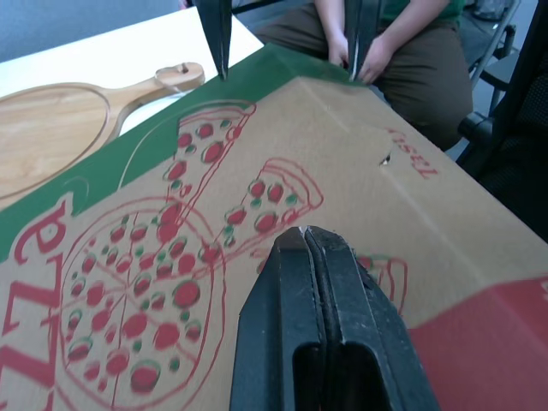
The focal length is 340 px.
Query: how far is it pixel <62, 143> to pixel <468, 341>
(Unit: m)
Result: Approx. 0.374 meters
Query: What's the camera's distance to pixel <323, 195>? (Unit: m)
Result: Approx. 0.119 meters
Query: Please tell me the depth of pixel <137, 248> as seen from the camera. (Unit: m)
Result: Approx. 0.143 meters
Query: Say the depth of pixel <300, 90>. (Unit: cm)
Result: Approx. 15.4 centimeters
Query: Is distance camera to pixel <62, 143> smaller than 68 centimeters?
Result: Yes
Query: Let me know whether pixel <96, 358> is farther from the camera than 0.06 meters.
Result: Yes
